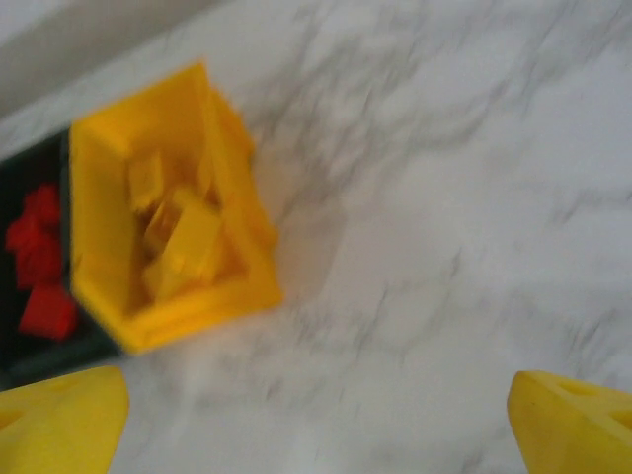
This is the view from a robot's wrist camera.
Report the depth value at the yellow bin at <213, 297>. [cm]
26.2

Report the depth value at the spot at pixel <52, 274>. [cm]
31.3

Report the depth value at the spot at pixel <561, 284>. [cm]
23.8

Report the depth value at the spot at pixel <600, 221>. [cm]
24.2

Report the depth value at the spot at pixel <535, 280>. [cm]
24.3

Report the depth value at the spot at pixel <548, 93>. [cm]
27.8

